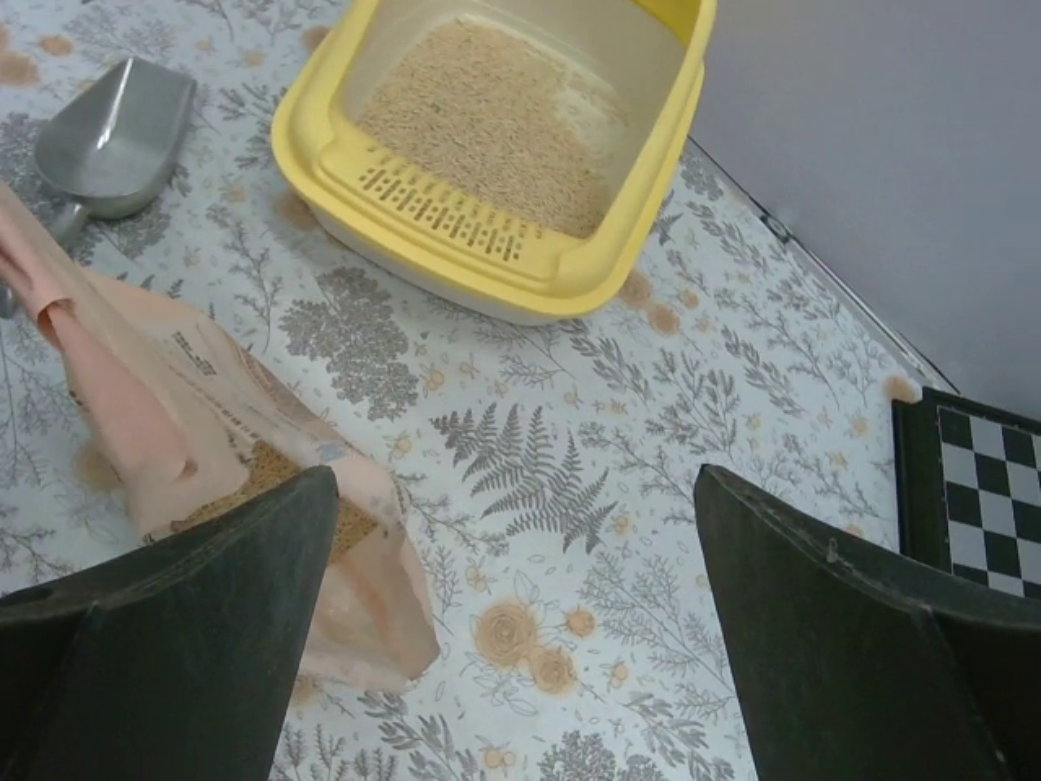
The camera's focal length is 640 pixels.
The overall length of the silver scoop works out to 13.0 centimeters.
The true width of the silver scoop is 9.0 centimeters.
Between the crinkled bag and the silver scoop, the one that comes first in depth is the crinkled bag.
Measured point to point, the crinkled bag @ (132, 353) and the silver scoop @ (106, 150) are 41.5 centimeters apart.
